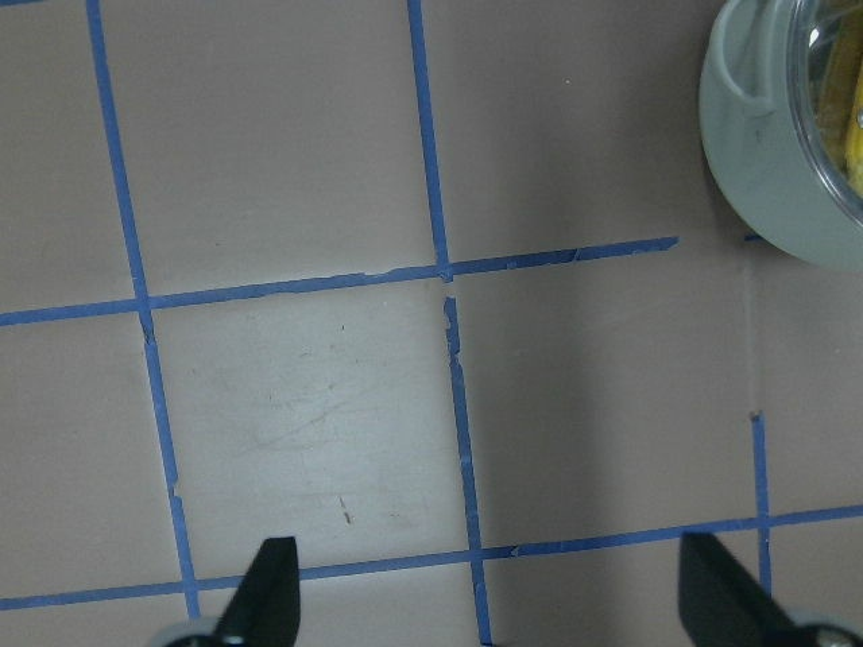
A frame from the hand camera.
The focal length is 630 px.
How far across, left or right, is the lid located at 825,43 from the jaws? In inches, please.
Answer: Right: 10.0 inches.
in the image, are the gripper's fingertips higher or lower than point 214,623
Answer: Higher.
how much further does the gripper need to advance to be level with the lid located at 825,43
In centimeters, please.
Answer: About 29.5 centimeters.
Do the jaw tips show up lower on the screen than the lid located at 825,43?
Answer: Yes.
